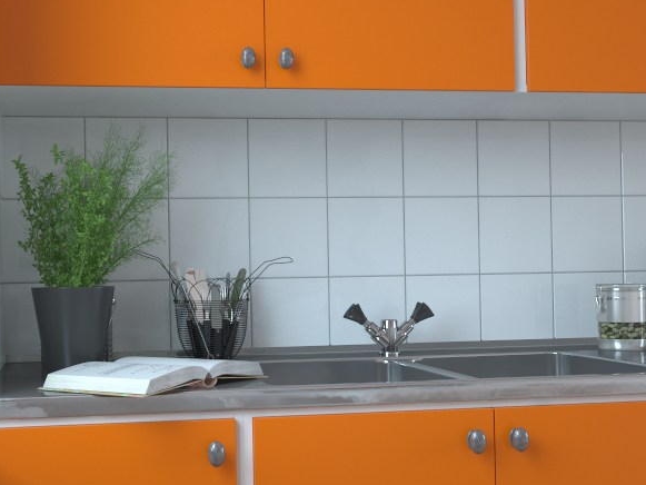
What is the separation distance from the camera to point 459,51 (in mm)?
2030

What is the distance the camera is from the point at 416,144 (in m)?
2.38

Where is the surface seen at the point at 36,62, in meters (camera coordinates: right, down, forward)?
(-0.54, -0.34, 1.82)

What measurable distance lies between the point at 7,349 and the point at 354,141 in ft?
3.05

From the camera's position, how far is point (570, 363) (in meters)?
2.21

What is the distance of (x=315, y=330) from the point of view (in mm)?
2305

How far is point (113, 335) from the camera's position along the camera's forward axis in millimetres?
2188

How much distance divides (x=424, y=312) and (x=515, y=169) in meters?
0.46

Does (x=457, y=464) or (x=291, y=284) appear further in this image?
(x=291, y=284)

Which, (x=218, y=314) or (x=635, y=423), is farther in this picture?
(x=218, y=314)

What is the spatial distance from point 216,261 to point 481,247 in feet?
2.12

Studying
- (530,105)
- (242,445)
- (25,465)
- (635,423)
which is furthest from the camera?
(530,105)

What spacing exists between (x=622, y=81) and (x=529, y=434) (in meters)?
0.82

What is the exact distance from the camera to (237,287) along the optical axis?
86.1 inches

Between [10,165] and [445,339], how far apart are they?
1091mm

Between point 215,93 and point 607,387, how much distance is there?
3.03ft

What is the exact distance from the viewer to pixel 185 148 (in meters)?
2.24

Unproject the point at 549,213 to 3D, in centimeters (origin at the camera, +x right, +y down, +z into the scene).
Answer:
(55, -7, 246)

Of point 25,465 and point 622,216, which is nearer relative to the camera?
point 25,465

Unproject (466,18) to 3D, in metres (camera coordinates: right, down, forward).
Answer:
(0.29, -0.45, 2.04)

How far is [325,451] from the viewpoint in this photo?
1612mm

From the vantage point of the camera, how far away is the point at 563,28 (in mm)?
2088

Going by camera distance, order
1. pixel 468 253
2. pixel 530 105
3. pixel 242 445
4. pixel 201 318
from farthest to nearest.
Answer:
pixel 468 253
pixel 530 105
pixel 201 318
pixel 242 445
